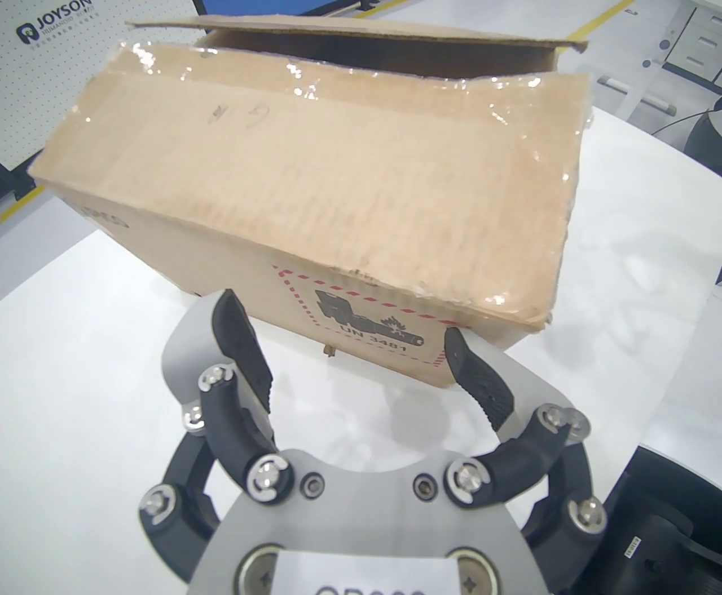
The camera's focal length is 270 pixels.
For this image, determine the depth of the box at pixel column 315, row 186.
12.0 cm
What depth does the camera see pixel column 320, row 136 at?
12.8 cm
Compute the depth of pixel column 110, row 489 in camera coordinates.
21.5 cm
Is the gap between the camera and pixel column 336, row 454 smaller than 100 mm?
No
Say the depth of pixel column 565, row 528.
6.1 cm
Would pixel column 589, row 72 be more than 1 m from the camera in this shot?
Yes
